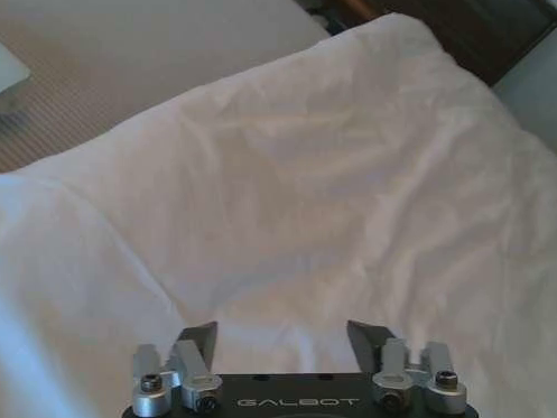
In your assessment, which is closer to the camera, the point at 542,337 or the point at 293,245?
the point at 293,245

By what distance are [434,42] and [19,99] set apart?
3.912 ft

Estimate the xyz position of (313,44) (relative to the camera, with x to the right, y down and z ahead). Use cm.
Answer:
(10.0, -47.5, 131.5)

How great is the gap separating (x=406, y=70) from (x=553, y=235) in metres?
0.493

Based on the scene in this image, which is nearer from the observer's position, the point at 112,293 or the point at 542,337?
the point at 112,293

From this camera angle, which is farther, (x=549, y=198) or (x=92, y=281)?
(x=549, y=198)

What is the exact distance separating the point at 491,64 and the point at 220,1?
82.06 inches

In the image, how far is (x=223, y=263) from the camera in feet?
1.184

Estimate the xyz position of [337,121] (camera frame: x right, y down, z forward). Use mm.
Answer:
(85, -125, 653)

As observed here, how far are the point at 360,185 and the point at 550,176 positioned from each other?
848mm

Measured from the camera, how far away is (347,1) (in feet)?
4.940

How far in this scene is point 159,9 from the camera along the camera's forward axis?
3.161 ft

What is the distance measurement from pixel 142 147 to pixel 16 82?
26.6cm

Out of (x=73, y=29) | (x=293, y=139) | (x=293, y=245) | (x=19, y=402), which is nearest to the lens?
(x=19, y=402)

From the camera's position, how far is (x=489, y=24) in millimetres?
2607

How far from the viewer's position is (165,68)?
0.834m

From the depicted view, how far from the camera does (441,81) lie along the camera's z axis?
1.179 m

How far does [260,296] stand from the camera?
1.223ft

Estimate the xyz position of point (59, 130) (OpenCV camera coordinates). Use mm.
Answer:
(-297, -106, 595)

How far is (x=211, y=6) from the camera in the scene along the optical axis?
1.120 metres

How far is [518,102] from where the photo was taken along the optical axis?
123.12 inches

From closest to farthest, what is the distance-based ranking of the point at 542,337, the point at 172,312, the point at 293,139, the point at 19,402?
the point at 19,402
the point at 172,312
the point at 293,139
the point at 542,337

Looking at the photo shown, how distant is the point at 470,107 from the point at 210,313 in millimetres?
1014
